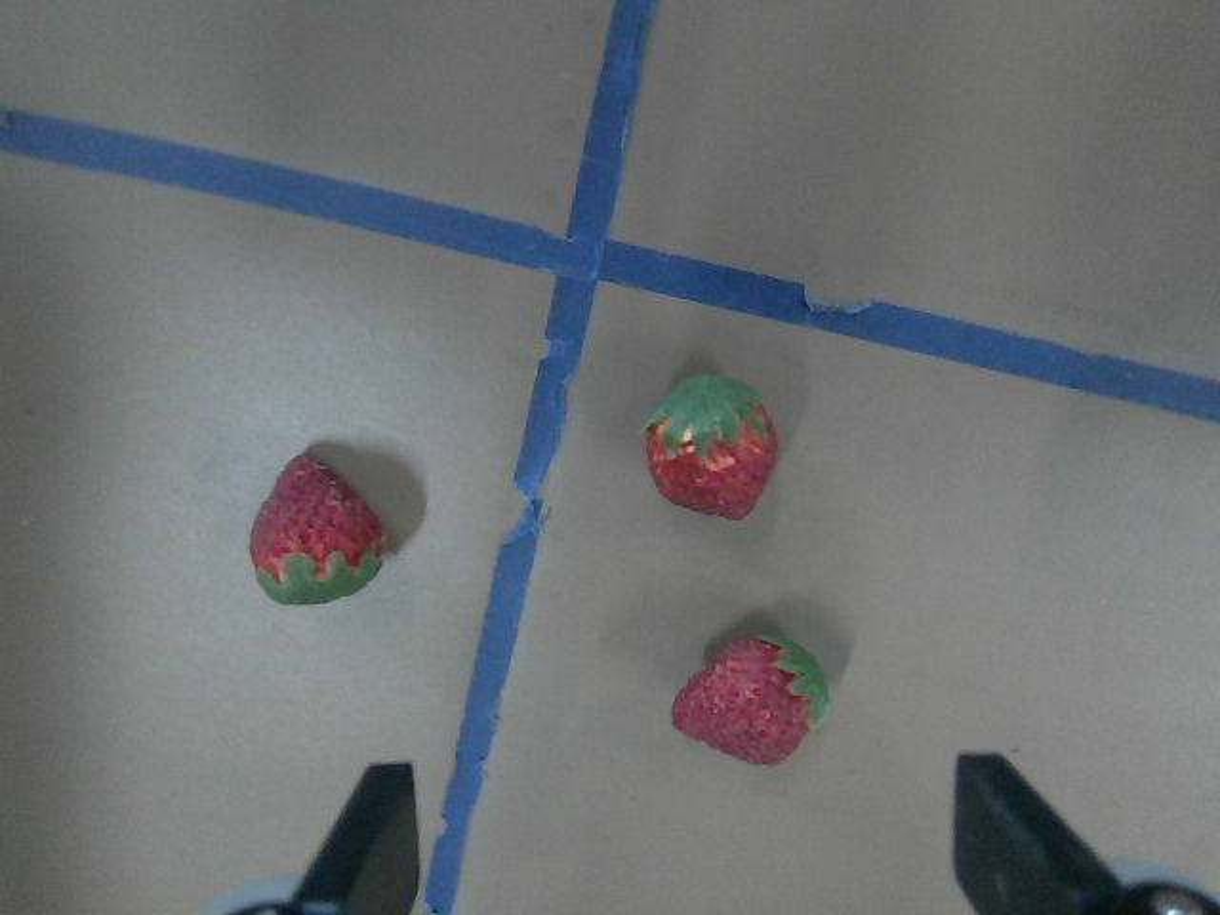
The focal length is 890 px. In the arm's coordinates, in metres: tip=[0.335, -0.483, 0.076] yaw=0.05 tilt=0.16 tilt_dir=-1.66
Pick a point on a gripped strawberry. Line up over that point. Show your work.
Gripped strawberry: at (315, 538)
Going straight down, the gripper lands at: (666, 599)
Error right in the picture ≈ -0.083 m
Error up in the picture ≈ 0.028 m
Picture right, in the arm's axes = (cos(yaw), sin(yaw)) = (cos(0.05), sin(0.05)) = (0.999, 0.050)
Picture up, in the arm's axes = (-sin(yaw), cos(yaw)) = (-0.050, 0.999)
Move = error right × picture right + error up × picture up = -0.083 × (0.999, 0.050) + 0.028 × (-0.050, 0.999) = (-0.084, 0.024) m
New position = tip + move = (0.335, -0.483) + (-0.084, 0.024) = (0.251, -0.459) m
Distance to move = √((-0.084)² + 0.024²) = 0.087 m
Lined up to begin with (within 0.02 m)? 0.087 ≥ 0.02, so no
